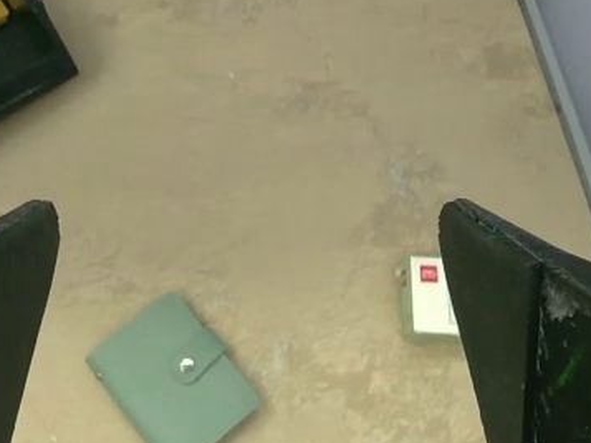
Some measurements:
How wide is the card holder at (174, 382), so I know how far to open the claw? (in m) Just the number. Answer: 0.082
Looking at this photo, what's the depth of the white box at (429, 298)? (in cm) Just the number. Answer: 46.3
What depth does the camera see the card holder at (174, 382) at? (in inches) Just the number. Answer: 17.9
